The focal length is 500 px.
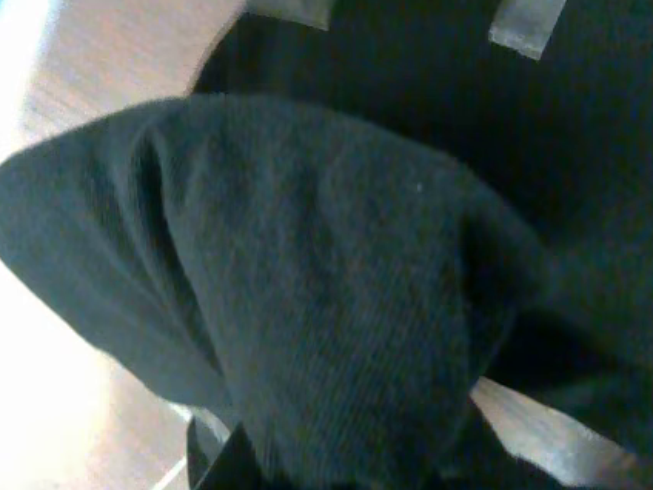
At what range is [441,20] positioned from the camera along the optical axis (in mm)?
117

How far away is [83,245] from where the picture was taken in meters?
0.114

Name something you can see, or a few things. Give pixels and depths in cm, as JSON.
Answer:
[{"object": "black garment", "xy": [322, 282], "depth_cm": 8.0}]

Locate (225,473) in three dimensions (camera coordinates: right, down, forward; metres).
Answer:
(-0.013, 0.030, 0.064)

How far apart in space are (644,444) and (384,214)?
4.10 inches

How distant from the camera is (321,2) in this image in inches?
4.96

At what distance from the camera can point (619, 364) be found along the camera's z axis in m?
0.123

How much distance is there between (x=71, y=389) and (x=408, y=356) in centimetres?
23.9

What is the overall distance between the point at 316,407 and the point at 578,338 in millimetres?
81

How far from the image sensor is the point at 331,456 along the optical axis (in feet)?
0.222

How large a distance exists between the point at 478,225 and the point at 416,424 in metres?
0.038

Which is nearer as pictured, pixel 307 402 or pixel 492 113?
pixel 307 402

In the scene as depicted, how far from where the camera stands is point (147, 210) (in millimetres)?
99

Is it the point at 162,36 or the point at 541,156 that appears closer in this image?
the point at 541,156

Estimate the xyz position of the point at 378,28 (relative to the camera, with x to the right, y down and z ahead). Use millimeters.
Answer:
(13, -53, 122)

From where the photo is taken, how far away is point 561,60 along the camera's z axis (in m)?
0.110

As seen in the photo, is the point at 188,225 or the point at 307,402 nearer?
the point at 307,402

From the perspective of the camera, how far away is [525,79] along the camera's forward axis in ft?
0.370
